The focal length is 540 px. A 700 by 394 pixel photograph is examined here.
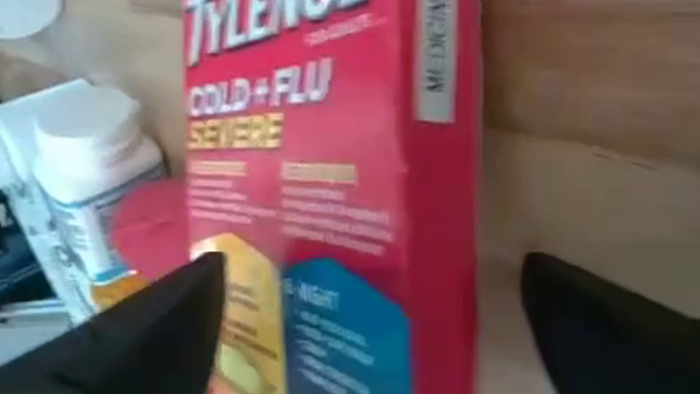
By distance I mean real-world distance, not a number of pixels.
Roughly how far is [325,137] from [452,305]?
0.109ft

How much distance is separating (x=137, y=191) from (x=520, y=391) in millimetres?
161

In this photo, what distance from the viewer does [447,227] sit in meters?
0.080

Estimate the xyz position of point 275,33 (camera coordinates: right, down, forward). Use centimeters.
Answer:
(-1.4, -3.0, 9.7)

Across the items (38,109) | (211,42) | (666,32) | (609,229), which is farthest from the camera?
(38,109)

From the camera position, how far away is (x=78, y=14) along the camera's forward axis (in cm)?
24.0

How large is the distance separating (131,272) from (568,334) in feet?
0.684

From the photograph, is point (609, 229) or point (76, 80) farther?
point (76, 80)

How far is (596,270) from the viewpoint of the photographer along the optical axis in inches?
3.92

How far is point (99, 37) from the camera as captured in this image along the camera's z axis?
234 mm

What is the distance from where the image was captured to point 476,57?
84mm

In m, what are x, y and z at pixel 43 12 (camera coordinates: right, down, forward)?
(-0.145, -0.087, 0.249)

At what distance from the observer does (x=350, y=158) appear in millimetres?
85

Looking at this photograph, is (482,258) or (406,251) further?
(482,258)

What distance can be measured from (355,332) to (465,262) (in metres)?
0.021

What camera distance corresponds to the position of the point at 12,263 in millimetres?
614

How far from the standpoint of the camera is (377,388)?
0.085 meters

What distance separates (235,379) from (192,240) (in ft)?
0.115

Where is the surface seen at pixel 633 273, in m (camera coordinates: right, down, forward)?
(0.049, 0.013, 0.095)

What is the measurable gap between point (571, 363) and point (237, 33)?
8.7cm

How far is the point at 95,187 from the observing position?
21.8cm

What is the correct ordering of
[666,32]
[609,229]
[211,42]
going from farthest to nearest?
[211,42]
[609,229]
[666,32]

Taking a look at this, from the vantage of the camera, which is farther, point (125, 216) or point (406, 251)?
point (125, 216)
